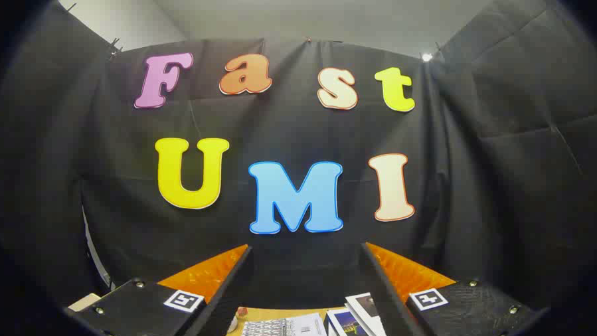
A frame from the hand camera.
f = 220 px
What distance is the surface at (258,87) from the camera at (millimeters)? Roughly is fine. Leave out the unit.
951
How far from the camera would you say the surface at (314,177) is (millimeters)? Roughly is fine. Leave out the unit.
893
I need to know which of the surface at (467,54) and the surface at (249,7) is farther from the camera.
surface at (249,7)
